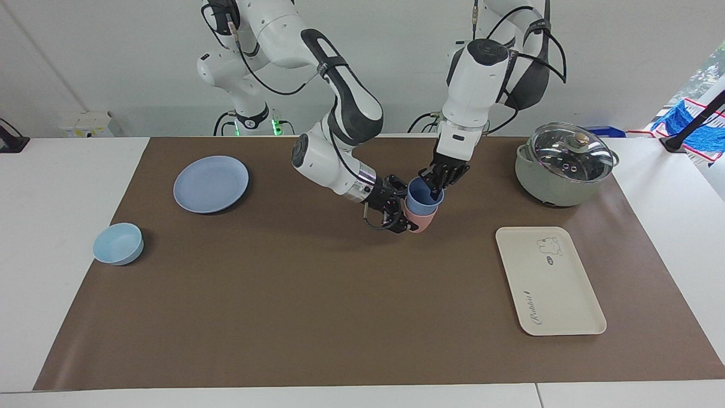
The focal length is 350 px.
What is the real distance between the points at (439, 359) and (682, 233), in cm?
85.7
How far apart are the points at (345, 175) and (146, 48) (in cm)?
145.1
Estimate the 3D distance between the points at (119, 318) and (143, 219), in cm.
29.2
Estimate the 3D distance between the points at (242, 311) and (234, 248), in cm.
18.5
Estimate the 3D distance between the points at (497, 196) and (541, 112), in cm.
122.6
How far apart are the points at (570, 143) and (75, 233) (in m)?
1.448
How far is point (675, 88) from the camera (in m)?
1.895
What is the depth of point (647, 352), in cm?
83.9
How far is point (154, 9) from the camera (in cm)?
145.5
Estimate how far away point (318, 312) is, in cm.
87.8
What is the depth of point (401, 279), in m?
0.933
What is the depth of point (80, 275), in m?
0.918
